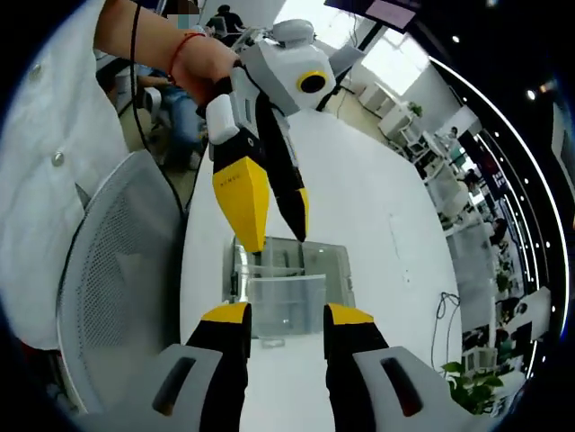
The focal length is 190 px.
> Find how much deeper the surface at column 149, row 139 is than the surface at column 314, row 191 in this image.
approx. 58.3 cm
> please estimate depth for the surface at column 269, row 212
approx. 38.0 cm
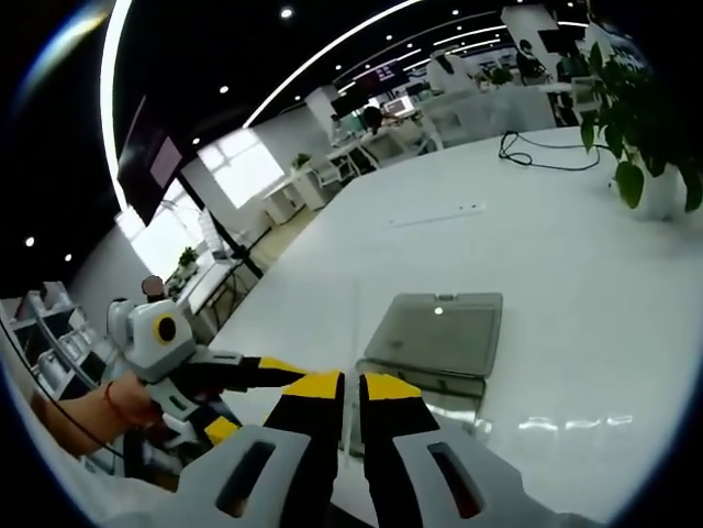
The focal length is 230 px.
> Find how much deeper the surface at column 281, row 209 is than the surface at column 431, row 77 in this image.
approx. 317.0 cm
> please estimate depth for the box at column 434, row 330
approx. 27.4 cm
